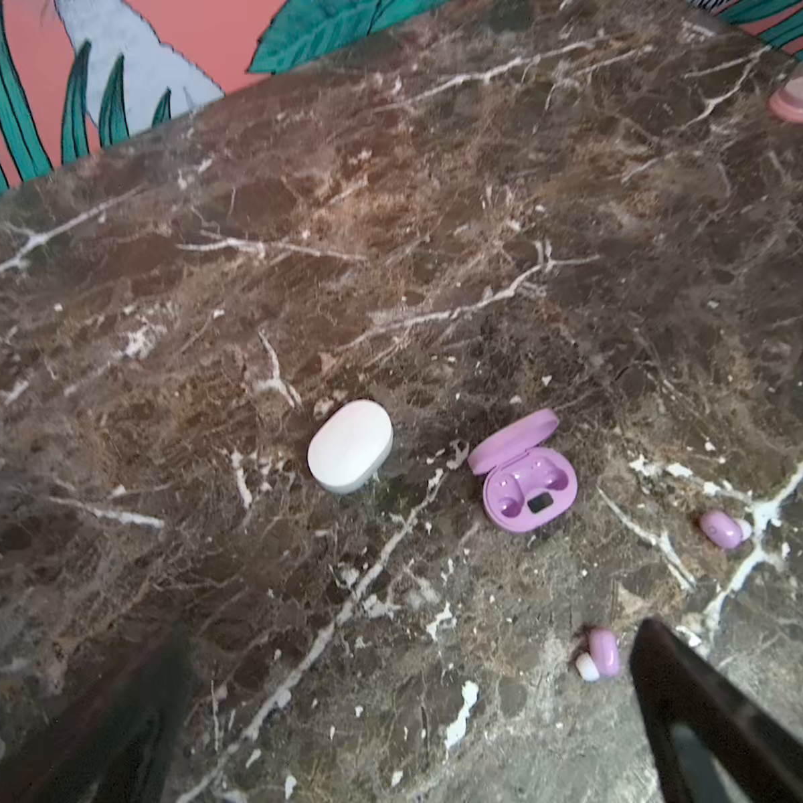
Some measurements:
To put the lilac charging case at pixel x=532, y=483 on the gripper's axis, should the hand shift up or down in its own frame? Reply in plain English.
In the gripper frame, pointing straight at the lilac charging case at pixel x=532, y=483 requires the gripper to move down.
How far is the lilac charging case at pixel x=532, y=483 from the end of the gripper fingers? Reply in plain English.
The distance from the fingertips to the lilac charging case at pixel x=532, y=483 is 0.199 m.
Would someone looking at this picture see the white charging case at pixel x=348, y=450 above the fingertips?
Yes.
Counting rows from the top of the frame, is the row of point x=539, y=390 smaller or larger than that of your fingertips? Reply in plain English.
The row number is smaller for point x=539, y=390.
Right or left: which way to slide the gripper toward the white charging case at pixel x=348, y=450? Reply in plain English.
Relative to the gripper, the white charging case at pixel x=348, y=450 is on the left.
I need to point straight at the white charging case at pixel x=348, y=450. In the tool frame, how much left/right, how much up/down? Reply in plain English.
Aligning the claw with the white charging case at pixel x=348, y=450 in the gripper frame takes 0.032 m left and 0.072 m down.
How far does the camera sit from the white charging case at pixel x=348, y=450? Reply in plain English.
The white charging case at pixel x=348, y=450 is at a depth of 0.284 m.
